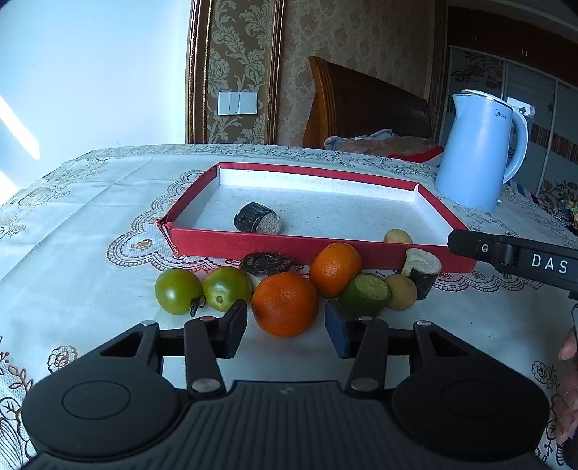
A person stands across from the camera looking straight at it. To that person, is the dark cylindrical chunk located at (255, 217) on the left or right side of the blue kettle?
right
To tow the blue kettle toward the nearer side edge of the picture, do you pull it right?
yes
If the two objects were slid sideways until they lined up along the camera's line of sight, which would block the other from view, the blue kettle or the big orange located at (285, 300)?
the big orange
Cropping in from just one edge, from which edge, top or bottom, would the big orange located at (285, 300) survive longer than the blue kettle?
top
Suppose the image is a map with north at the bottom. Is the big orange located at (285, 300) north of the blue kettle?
yes
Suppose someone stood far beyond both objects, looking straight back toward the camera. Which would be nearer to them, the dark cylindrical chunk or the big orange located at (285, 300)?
the dark cylindrical chunk
